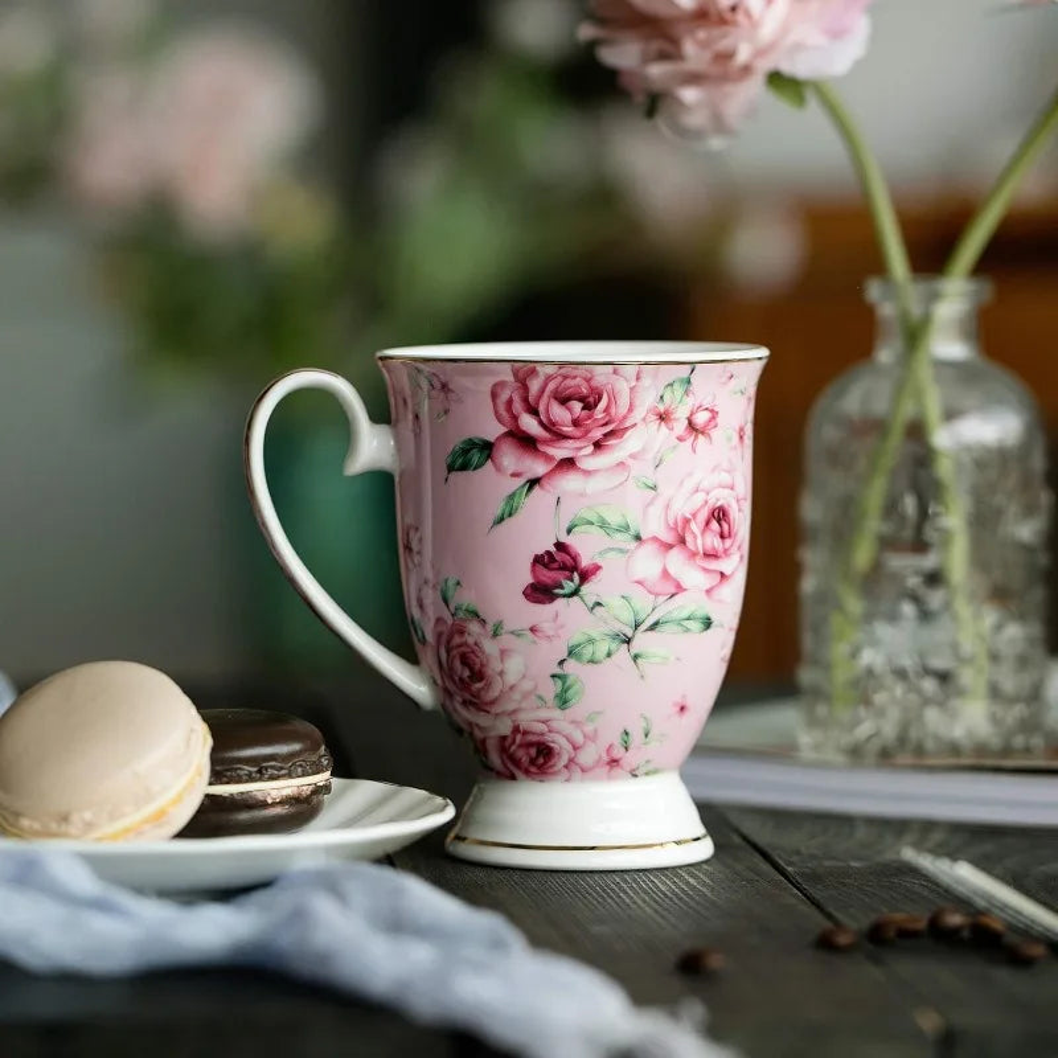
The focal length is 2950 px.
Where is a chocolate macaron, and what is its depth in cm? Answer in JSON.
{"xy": [261, 774], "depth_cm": 61.7}
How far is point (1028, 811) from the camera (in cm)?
70.4
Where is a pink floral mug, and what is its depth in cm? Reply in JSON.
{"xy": [560, 573], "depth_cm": 64.4}
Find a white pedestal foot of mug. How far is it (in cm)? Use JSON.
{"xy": [581, 824], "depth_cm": 65.4}
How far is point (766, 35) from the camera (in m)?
0.71
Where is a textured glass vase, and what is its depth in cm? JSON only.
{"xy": [926, 549], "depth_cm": 76.3}
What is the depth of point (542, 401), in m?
0.64
